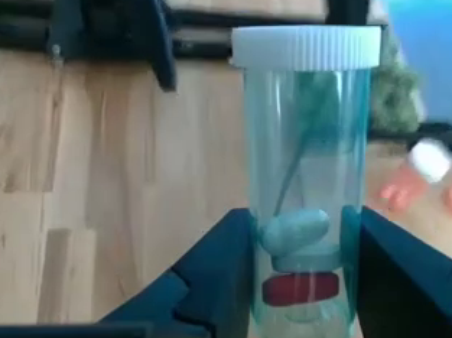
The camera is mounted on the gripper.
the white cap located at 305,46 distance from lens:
79 mm.
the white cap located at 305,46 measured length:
27 mm.
